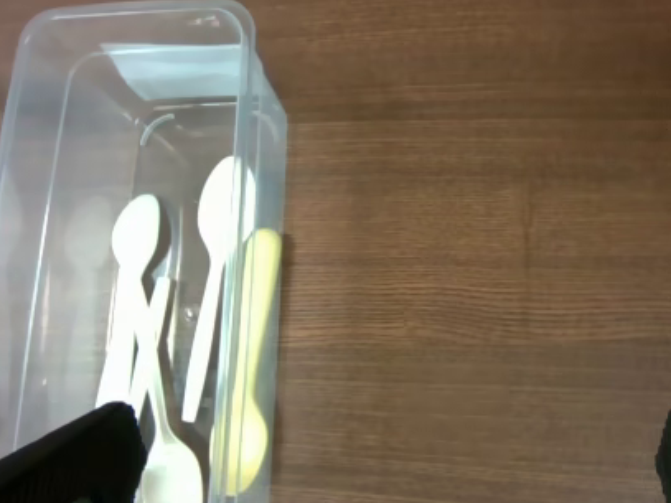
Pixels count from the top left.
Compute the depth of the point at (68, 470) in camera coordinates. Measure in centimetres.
8.1
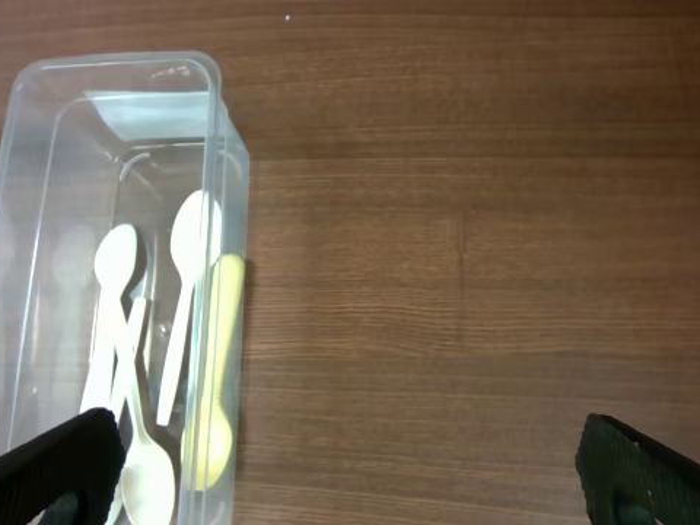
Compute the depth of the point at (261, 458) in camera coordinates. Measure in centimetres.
32.4
